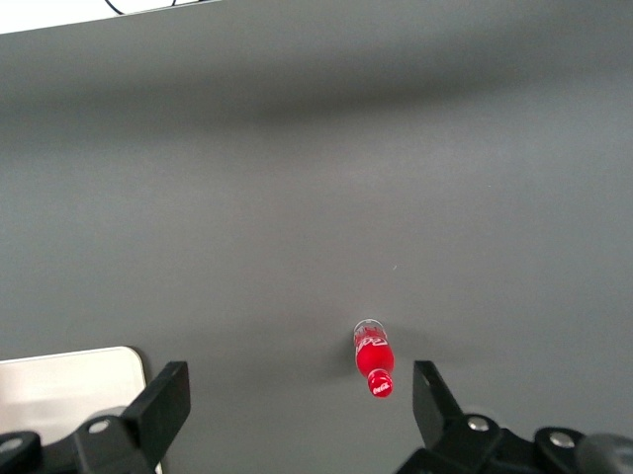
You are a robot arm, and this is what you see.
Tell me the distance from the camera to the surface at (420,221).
61.8 centimetres
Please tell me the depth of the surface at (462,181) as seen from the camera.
61.1 centimetres
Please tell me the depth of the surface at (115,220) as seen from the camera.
63.2 centimetres
